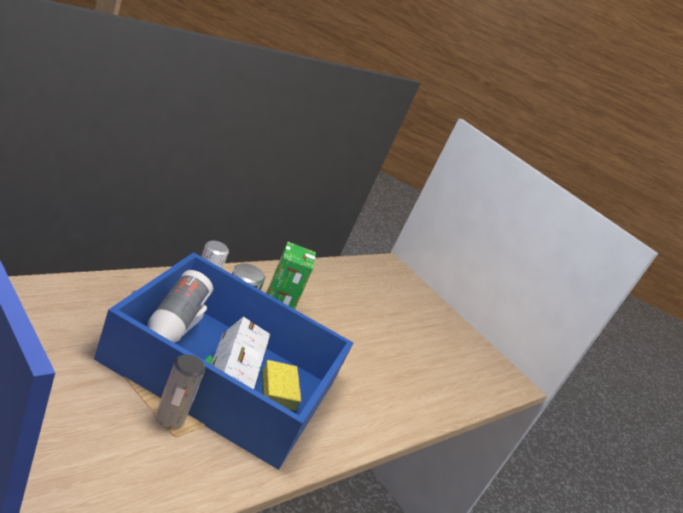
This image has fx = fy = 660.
I wonder if the spot at pixel column 224, row 298 is further away from the camera than the bottle at column 181, row 305.
Answer: Yes
From this vantage point, how far off is the sponge at column 282, row 384? Report lengths in m.
Answer: 1.32 m
Which of the spot at pixel column 378, row 162 or the spot at pixel column 225, row 478 is the shorter distance from the camera?
Answer: The spot at pixel column 225, row 478
the spot at pixel column 296, row 188 or the spot at pixel column 121, row 337 nearer to camera
Answer: The spot at pixel column 121, row 337
